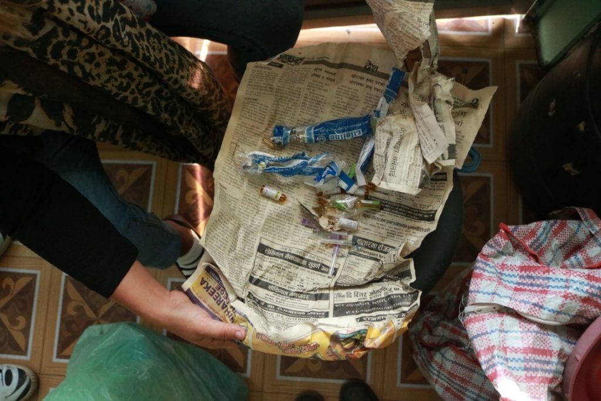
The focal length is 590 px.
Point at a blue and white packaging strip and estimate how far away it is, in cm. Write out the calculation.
Position in the image: (325, 131)
Edges: (271, 138), (371, 125)
Apparent span = √((371 - 271)² + (138 - 125)²) = 101 px
Real span ≈ 12.8 cm
Depth = focal length · real span / apparent span = 590 · 12.8 / 101 = 74.8 cm
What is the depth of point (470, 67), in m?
1.06
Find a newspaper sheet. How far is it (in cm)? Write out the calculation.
Position in the image: (275, 233)
Edges: (309, 48), (311, 356)
Apparent span = √((311 - 309)² + (356 - 48)²) = 308 px
Real span ≈ 39.7 cm
Depth = focal length · real span / apparent span = 590 · 39.7 / 308 = 76.0 cm
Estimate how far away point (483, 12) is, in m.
1.04
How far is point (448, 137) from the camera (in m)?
0.69
